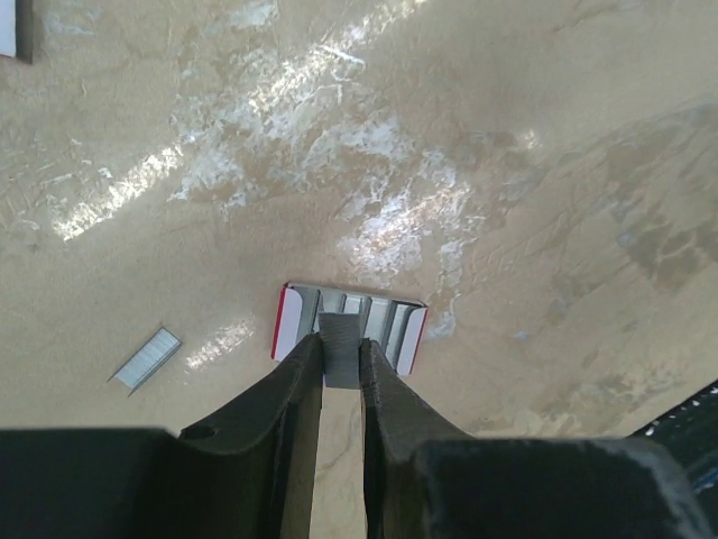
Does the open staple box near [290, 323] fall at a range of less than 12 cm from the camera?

no

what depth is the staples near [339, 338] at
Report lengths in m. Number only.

0.136

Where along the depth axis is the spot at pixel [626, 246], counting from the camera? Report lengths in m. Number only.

0.236

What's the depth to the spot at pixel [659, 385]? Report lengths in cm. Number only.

26.8

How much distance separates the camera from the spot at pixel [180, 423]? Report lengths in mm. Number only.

226

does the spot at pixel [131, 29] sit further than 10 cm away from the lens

yes

